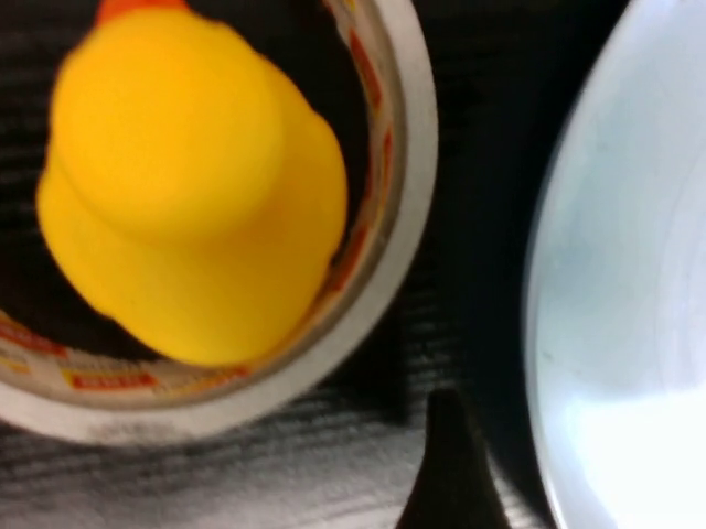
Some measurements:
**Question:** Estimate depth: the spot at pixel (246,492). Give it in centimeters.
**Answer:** 14.0 centimeters

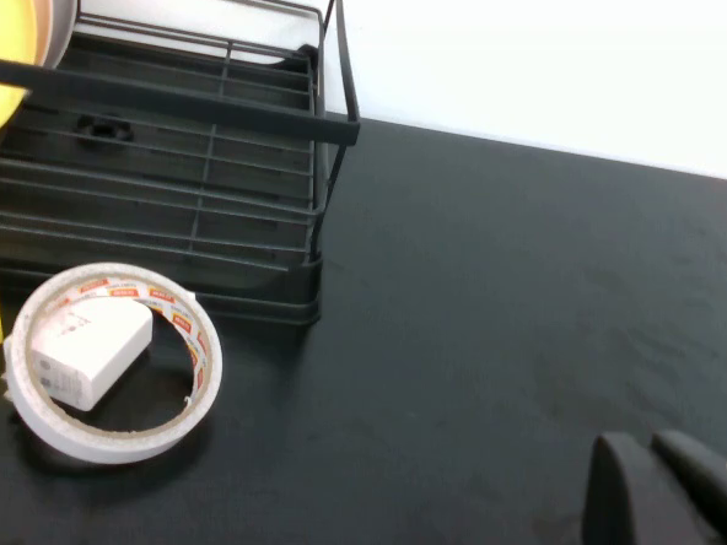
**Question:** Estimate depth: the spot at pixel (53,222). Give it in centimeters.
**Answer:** 43.7 centimeters

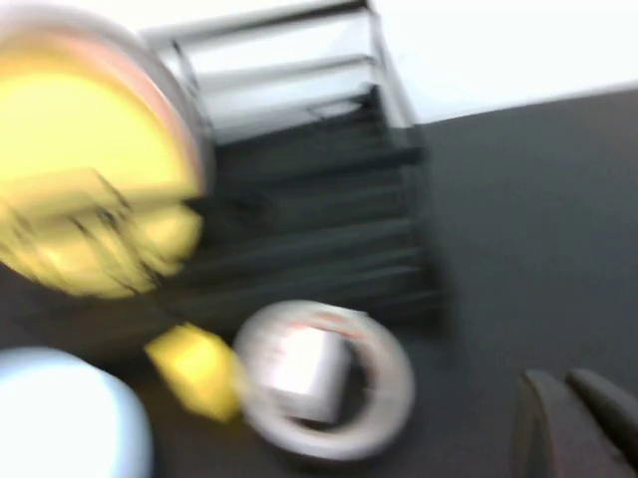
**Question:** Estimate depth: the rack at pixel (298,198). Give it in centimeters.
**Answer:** 57.7 centimeters

